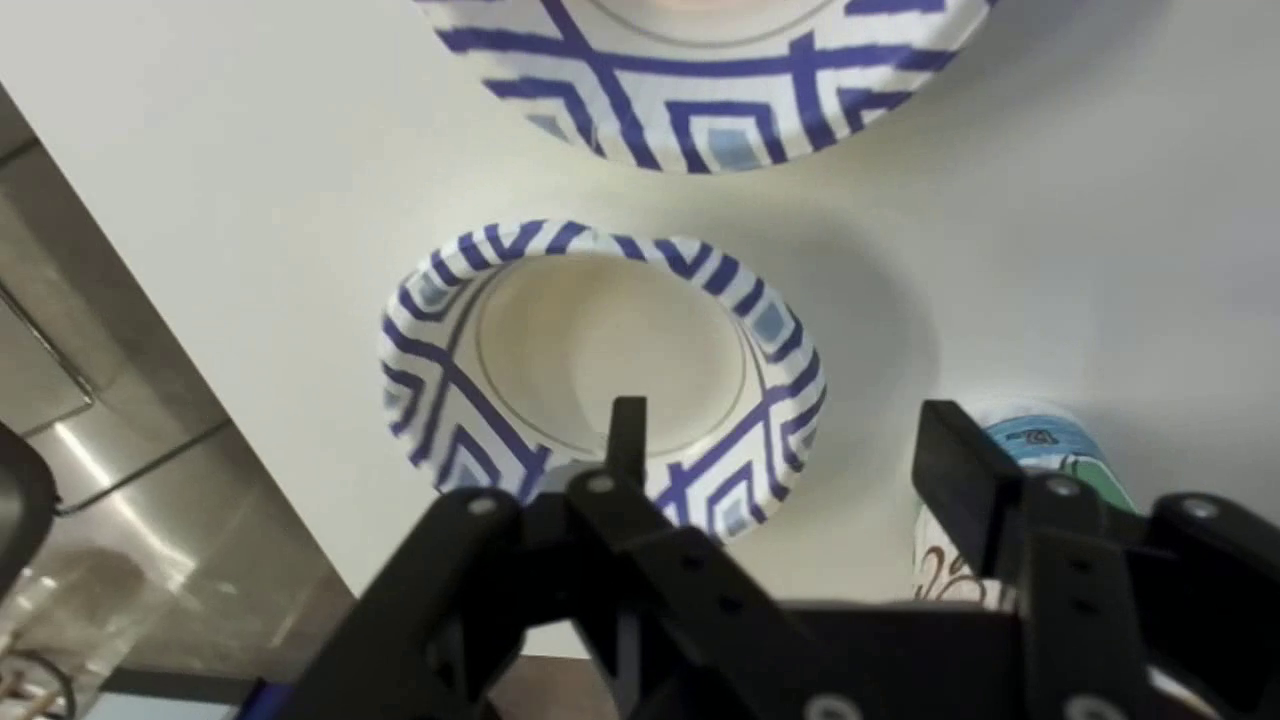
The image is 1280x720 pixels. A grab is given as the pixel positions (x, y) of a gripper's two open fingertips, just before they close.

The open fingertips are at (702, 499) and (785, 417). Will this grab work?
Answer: No

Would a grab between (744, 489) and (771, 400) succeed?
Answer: No

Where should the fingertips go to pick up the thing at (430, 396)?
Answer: [[380, 268], [567, 346]]

